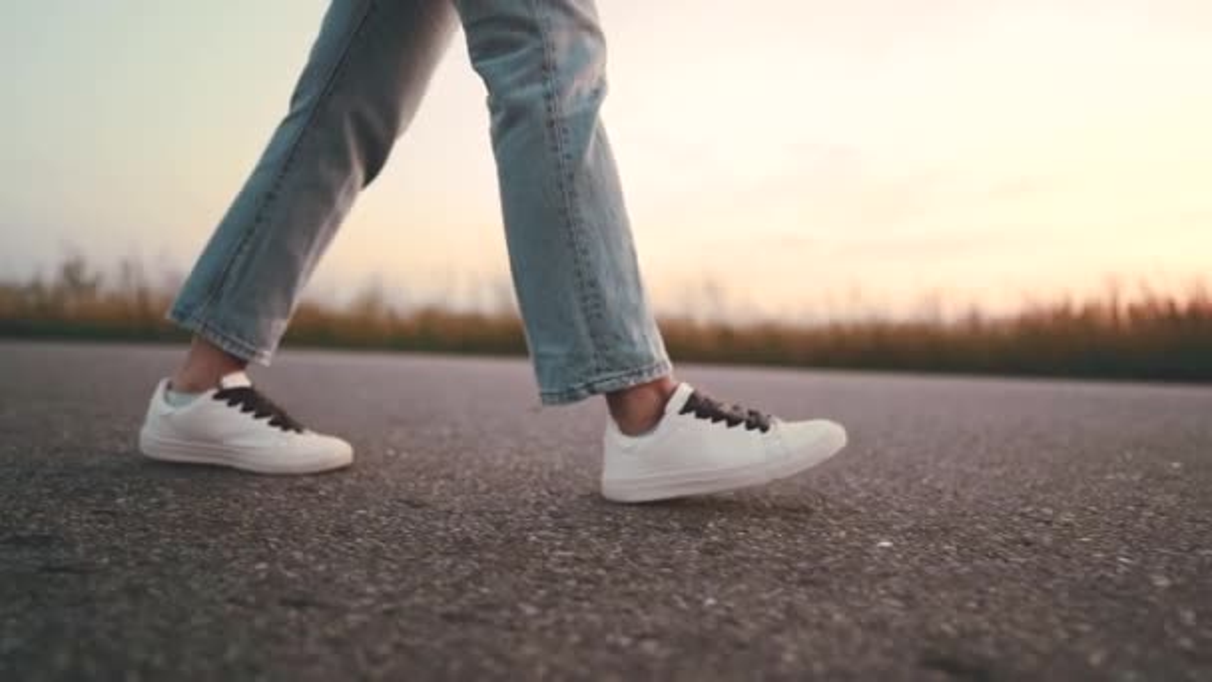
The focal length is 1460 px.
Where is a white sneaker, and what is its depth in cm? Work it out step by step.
Position in the image: (710, 449)
Edges: (603, 465), (844, 433)
Apparent size = sqrt((844 - 603)**2 + (465 - 433)**2) = 243 px
True size ~ 27.1 cm
Distance from the camera = focal length * true size / apparent size = 1460 * 27.1 / 243 = 162.8 cm
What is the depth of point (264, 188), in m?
1.787
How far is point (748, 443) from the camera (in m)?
1.637
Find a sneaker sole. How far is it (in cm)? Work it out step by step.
Position in the image: (724, 475)
Edges: (605, 497), (844, 445)
Apparent size = sqrt((844 - 605)**2 + (497 - 445)**2) = 245 px
True size ~ 27.2 cm
Distance from the camera = focal length * true size / apparent size = 1460 * 27.2 / 245 = 162.1 cm
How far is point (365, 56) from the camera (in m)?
1.791
